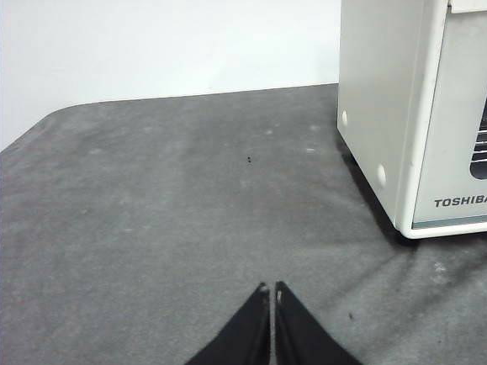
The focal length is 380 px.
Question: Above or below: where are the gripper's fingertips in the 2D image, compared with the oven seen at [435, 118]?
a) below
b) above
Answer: a)

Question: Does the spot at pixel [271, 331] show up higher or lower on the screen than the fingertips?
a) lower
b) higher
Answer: a)

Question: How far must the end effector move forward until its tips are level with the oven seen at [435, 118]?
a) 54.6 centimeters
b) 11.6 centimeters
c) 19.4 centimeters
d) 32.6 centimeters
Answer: b)

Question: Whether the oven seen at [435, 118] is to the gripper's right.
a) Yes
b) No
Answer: a)

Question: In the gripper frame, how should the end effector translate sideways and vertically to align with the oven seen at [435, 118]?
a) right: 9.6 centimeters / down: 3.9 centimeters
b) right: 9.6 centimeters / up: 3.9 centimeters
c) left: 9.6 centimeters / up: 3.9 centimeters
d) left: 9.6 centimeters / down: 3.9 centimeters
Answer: b)

